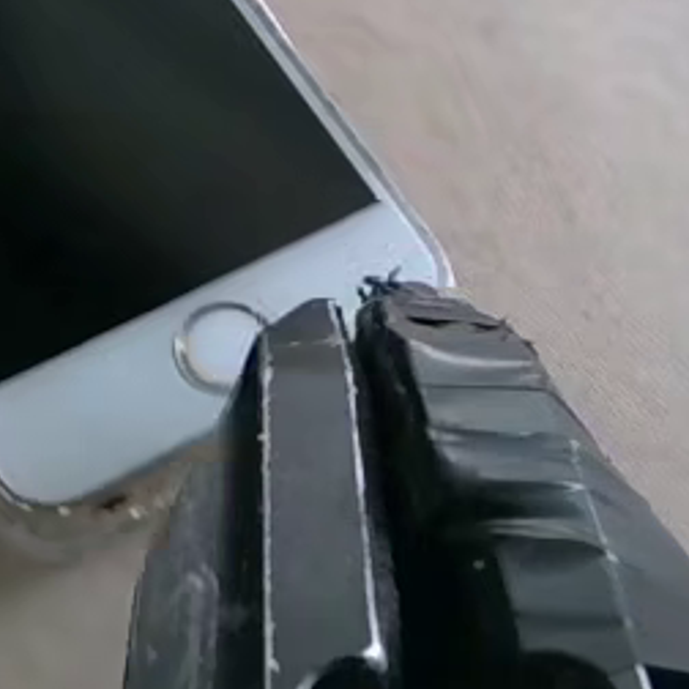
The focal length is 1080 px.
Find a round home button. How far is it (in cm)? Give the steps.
Location: (211, 345)
Edge pixels: (194, 383), (233, 305)
Span in pixels = √((233 − 194)² + (383 − 305)²) = 87 px
True span ≈ 1.0 cm
Distance = focal length × true span ÷ span in pixels = 1080 × 1.0 ÷ 87 = 12.4 cm
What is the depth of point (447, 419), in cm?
7.0
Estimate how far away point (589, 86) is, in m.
0.152
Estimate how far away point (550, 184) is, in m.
0.144
